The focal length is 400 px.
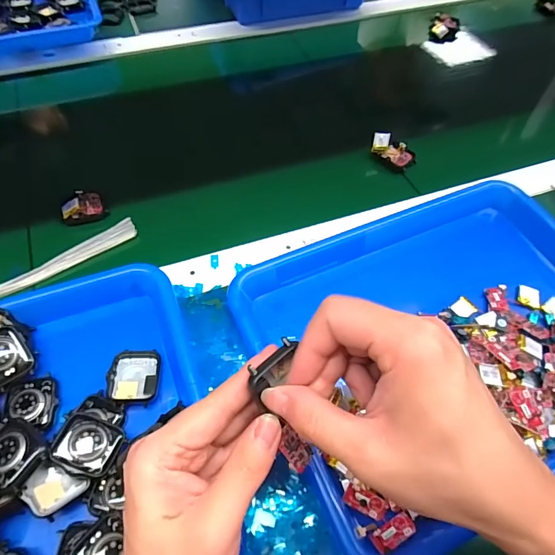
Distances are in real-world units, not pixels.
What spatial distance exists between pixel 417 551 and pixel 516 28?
2.937ft

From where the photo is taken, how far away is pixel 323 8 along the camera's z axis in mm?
650

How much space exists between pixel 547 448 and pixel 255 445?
0.764ft

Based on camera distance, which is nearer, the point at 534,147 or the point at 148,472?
the point at 148,472

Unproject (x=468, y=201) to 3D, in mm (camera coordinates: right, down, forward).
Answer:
(202, -80, 425)

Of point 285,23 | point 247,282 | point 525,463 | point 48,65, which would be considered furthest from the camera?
point 285,23

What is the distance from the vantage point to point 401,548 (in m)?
0.256

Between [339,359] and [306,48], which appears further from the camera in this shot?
[306,48]

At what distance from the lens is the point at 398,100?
3.975ft

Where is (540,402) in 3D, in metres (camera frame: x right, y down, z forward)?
(0.200, 0.095, 0.301)

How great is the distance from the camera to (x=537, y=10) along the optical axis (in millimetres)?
719

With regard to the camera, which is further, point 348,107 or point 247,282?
point 348,107

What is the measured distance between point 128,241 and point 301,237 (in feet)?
0.577

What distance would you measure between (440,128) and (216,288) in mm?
1081

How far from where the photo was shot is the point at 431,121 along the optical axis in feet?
3.937

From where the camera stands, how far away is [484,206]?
17.01 inches

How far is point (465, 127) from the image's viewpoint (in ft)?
3.802

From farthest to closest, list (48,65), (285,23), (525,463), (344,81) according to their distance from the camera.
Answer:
1. (344,81)
2. (285,23)
3. (48,65)
4. (525,463)

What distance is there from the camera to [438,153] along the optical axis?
122.8 cm

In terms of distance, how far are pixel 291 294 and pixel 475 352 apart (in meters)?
0.163

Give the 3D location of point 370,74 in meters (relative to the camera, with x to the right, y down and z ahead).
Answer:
(0.277, -0.603, 1.206)

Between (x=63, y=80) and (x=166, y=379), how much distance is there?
534 mm

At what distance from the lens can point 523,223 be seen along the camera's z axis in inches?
16.30
